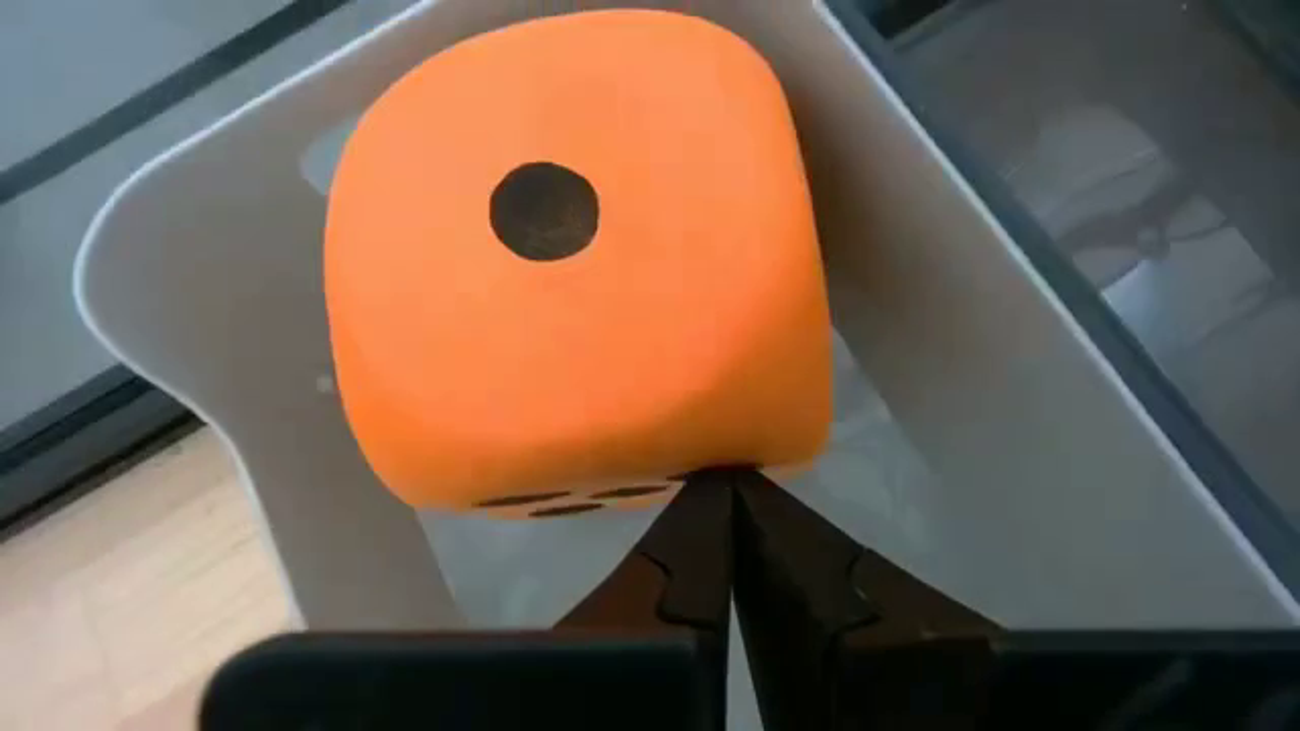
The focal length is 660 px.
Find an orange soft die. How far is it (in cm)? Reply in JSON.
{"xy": [575, 291], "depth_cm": 9.7}
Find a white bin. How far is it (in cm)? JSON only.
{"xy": [931, 488], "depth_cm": 16.0}
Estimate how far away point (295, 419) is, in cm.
13.9
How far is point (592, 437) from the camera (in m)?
0.095
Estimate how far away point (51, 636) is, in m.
0.186
